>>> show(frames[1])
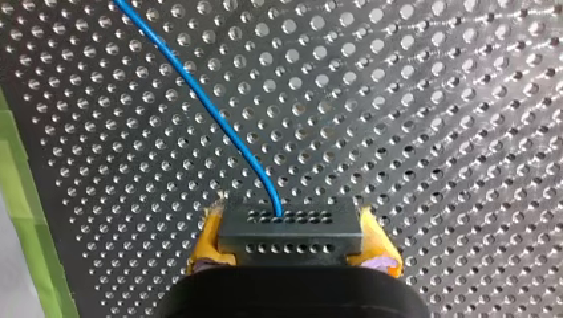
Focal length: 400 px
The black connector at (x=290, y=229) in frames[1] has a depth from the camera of one hundred twenty-three millimetres.
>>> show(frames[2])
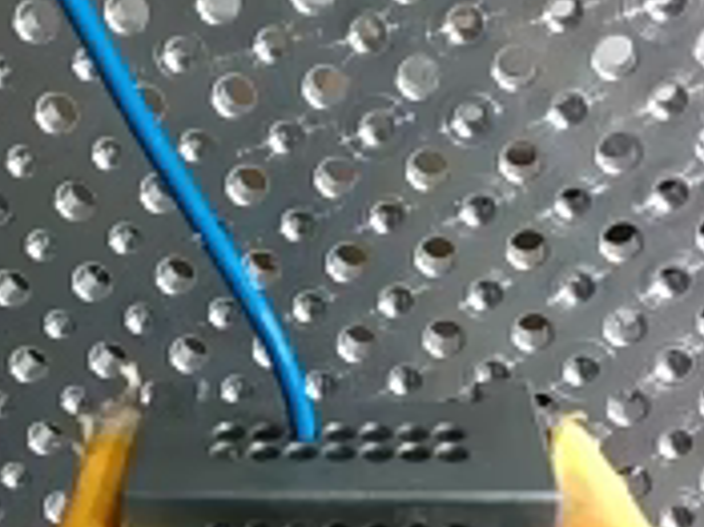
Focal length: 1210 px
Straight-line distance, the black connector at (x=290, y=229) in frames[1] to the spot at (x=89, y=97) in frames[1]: two hundred seventy-five millimetres.
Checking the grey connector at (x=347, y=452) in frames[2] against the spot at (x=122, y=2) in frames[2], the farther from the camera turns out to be the spot at (x=122, y=2) in frames[2].
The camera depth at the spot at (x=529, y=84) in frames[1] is two hundred seventy-three millimetres.
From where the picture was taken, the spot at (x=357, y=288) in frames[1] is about eighty-three millimetres away.
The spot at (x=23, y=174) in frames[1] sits three hundred seventy-four millimetres from the camera.
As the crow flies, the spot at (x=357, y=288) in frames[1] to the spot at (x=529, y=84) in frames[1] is two hundred fifty-seven millimetres.
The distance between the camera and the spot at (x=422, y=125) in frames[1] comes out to two hundred ninety-five millimetres.
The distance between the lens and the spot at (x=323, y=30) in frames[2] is two hundred fifty-four millimetres.
